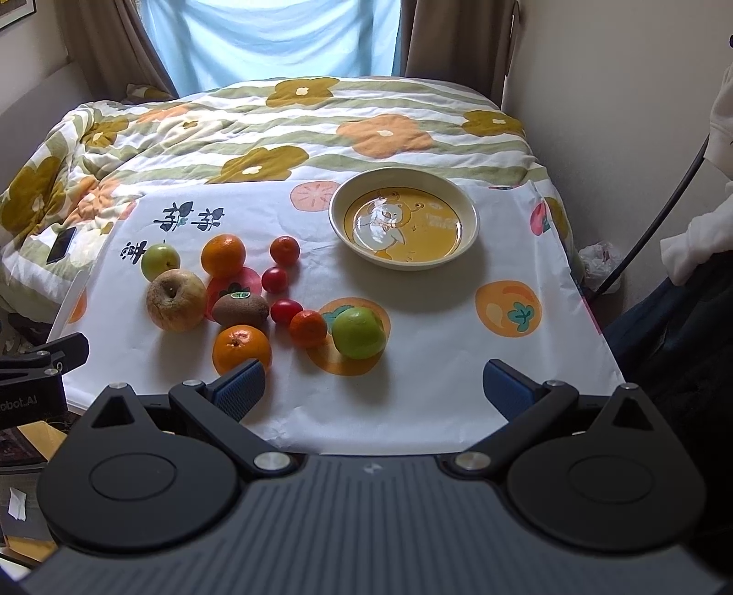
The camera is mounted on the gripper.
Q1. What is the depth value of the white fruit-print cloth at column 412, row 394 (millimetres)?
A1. 328 mm

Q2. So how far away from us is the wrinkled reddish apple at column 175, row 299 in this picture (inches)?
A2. 12.7 in

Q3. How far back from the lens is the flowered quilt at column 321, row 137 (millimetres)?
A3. 945 mm

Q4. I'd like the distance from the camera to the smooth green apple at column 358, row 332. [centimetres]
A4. 32.0 cm

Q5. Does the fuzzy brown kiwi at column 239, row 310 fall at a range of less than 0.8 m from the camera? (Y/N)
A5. Y

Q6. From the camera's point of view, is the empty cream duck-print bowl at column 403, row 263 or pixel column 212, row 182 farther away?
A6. pixel column 212, row 182

